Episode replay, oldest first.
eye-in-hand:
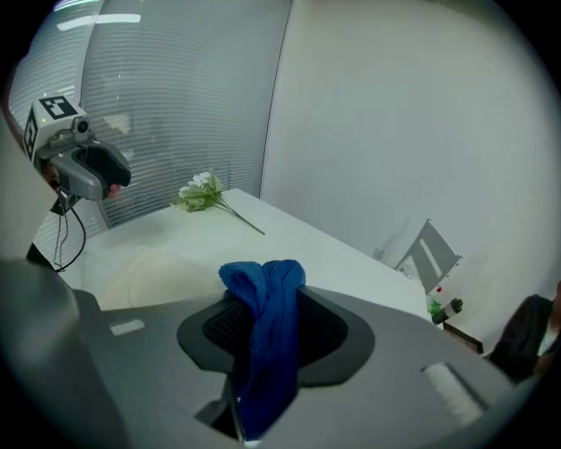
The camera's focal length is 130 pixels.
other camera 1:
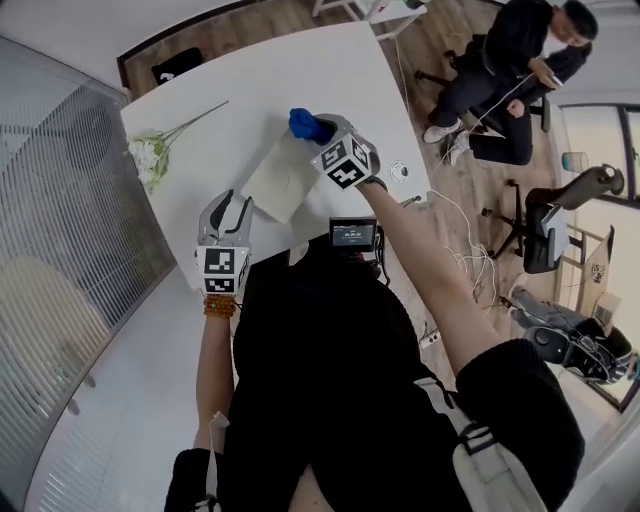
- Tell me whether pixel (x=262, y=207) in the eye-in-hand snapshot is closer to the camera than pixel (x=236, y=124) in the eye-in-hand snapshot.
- yes
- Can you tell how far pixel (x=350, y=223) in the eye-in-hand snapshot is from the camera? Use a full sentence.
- From the lens, pixel (x=350, y=223) in the eye-in-hand snapshot is about 98.9 centimetres away.
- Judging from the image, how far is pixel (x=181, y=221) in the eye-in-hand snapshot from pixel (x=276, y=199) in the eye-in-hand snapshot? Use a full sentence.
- Measured in 3D, the distance from pixel (x=181, y=221) in the eye-in-hand snapshot to pixel (x=276, y=199) in the eye-in-hand snapshot is 86.5 centimetres.
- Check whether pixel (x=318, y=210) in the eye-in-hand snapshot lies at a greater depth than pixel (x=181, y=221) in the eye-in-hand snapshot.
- yes
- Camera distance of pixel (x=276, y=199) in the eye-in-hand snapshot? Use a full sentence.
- By my estimate, pixel (x=276, y=199) in the eye-in-hand snapshot is 114.5 centimetres from the camera.
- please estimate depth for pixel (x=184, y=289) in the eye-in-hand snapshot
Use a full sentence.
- From the lens, pixel (x=184, y=289) in the eye-in-hand snapshot is about 20.1 centimetres away.
